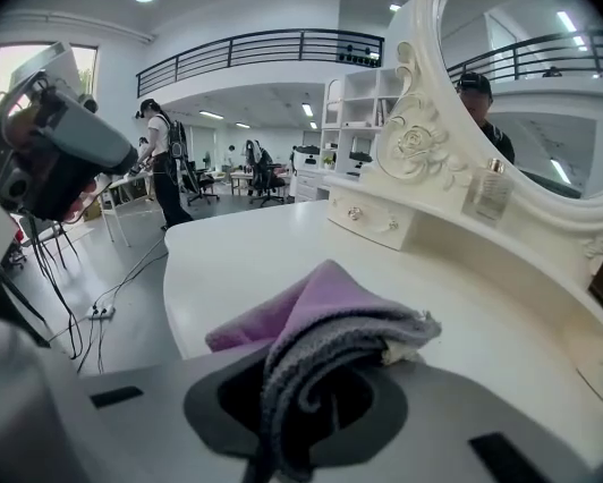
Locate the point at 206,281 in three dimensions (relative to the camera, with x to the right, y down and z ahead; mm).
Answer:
(-103, 43, 168)

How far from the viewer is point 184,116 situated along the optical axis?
3672mm

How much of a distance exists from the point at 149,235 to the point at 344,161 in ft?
8.719

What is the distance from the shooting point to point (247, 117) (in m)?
4.126

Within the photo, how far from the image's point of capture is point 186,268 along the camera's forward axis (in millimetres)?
184

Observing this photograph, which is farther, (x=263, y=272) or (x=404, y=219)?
(x=404, y=219)

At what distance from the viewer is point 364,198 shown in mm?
281

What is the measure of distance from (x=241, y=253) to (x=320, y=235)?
0.137m

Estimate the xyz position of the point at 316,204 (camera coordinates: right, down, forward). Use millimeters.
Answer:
(44, -106, 485)

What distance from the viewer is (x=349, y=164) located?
6.765 feet

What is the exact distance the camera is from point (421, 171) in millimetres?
291

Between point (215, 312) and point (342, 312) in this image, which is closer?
point (342, 312)

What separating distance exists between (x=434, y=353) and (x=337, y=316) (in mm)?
125

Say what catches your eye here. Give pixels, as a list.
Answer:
- cloth (328,304)

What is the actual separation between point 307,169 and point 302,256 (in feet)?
5.881

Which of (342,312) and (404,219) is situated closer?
(342,312)

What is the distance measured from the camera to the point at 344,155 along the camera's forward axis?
76.69 inches

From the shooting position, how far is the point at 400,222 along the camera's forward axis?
0.250 meters
